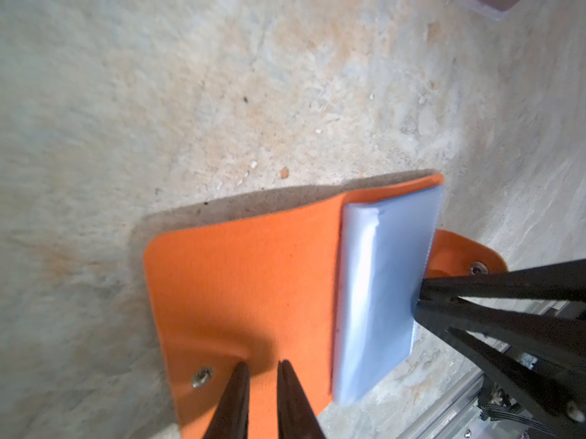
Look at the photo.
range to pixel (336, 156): 9.9 centimetres
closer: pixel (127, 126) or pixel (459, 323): pixel (127, 126)
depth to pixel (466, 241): 15.3 centimetres
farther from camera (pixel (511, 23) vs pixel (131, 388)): pixel (511, 23)
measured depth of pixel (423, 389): 21.5 centimetres
